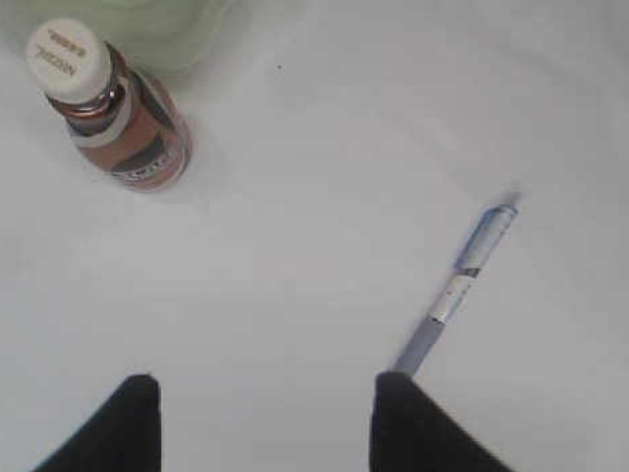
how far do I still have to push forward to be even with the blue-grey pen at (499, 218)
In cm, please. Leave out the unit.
28.5

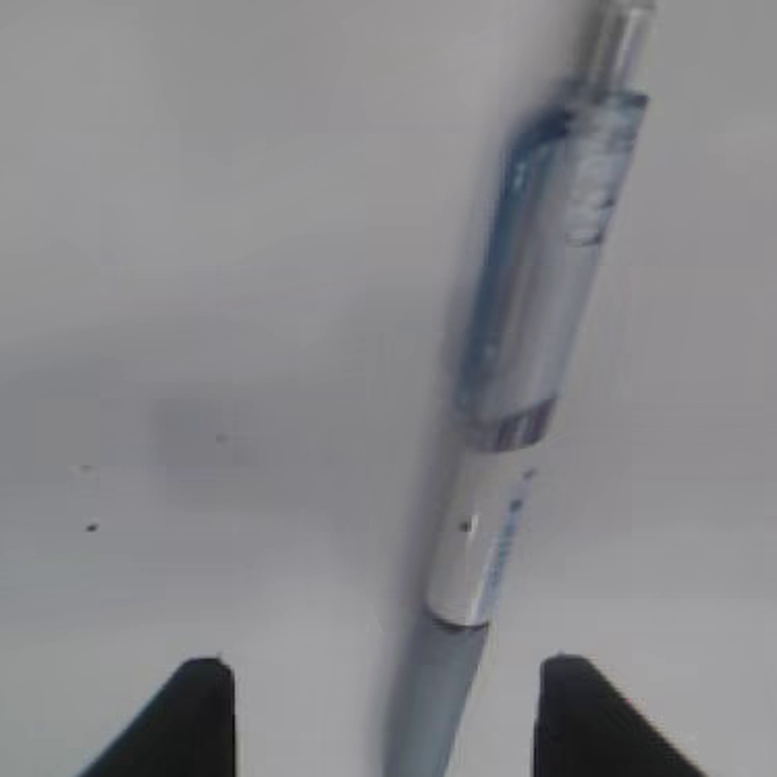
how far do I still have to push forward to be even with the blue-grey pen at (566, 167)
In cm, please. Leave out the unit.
4.1

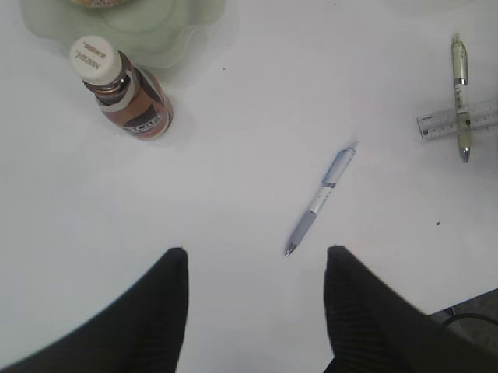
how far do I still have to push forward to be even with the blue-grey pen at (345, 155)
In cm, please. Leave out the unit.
30.0

